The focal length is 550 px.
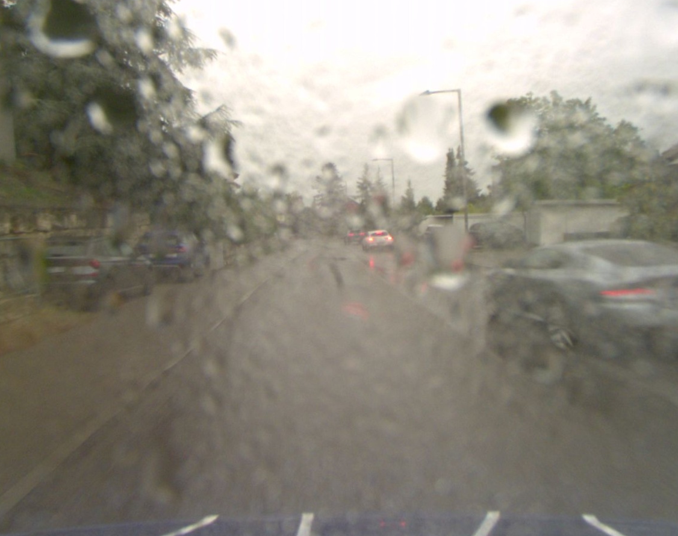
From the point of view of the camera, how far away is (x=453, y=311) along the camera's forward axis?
35.8 ft

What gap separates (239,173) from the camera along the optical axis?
226 ft

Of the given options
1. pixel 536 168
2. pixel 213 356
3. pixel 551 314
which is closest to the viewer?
pixel 551 314

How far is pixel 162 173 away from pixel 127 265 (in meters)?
10.3

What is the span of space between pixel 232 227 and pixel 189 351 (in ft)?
79.6

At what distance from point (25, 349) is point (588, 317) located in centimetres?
717

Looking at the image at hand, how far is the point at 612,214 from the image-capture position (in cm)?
2707

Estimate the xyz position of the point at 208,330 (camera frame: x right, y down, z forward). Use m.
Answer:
(-2.31, 1.07, 9.42)

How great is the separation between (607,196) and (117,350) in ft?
91.3

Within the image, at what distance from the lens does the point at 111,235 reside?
17634 mm

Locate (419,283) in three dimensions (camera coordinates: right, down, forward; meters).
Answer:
(2.25, 0.41, 16.08)

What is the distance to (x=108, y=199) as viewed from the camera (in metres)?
20.3

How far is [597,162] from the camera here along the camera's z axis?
3288 centimetres

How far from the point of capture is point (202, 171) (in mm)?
22753

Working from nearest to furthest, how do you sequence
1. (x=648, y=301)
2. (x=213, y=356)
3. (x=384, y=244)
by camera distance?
(x=648, y=301) → (x=213, y=356) → (x=384, y=244)

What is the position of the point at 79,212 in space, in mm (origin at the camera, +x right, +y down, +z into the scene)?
(-7794, -1664, 15791)

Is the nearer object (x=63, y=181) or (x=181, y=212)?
(x=63, y=181)

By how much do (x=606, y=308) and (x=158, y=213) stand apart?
19.3 metres

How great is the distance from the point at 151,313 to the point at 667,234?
54.5ft

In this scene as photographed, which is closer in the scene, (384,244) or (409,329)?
(409,329)

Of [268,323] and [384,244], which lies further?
[384,244]

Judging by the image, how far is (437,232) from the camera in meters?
42.5

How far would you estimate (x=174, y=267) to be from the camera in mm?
16211
